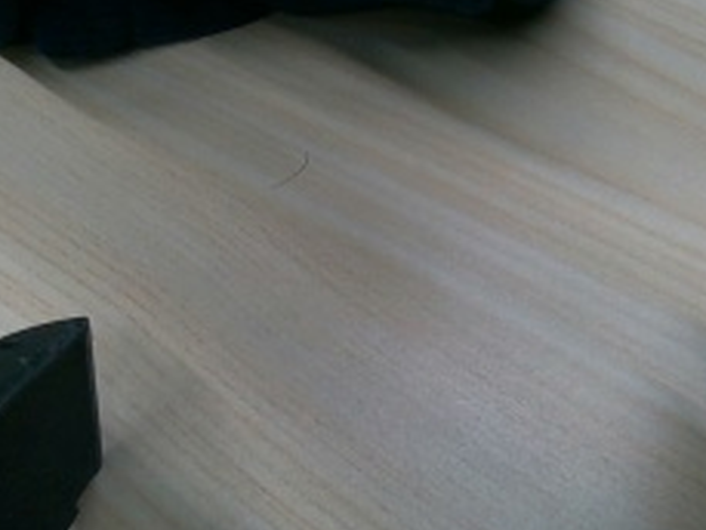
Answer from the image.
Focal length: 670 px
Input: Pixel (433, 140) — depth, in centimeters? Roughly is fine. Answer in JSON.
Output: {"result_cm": 13}
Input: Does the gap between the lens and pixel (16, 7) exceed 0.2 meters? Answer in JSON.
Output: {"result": false}
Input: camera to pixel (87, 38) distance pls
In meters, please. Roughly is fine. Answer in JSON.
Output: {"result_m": 0.14}
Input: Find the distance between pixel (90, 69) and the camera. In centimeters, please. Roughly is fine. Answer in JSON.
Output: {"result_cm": 14}
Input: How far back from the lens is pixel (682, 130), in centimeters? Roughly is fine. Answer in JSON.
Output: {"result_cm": 13}
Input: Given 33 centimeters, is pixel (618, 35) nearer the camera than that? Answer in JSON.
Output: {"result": true}
